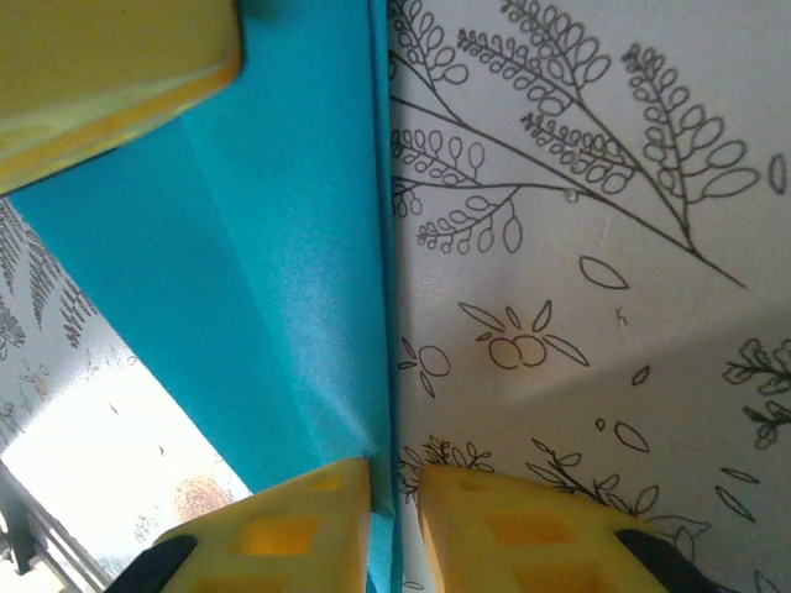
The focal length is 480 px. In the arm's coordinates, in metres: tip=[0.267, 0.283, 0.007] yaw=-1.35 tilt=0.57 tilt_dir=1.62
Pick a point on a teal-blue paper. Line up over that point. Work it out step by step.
Teal-blue paper: at (224, 237)
Where the gripper would land: (405, 479)
Gap right in the image ≈ -0.035 m
Gap up in the image ≈ 0.046 m
Image right, in the arm's axes = (cos(yaw), sin(yaw)) = (cos(-1.35), sin(-1.35)) = (0.219, -0.976)
Image up, in the arm's axes = (-sin(yaw), cos(yaw)) = (0.976, 0.219)
Move = gap right · image right + gap up · image up = -0.035 · (0.219, -0.976) + 0.046 · (0.976, 0.219) = (0.037, 0.044) m
Goal = tip + move = (0.267, 0.283) + (0.037, 0.044) = (0.304, 0.327) m
Length of the move = √(0.037² + 0.044²) = 0.057 m
Lined up already (within 0.02 m)? 0.057 ≥ 0.02, so no
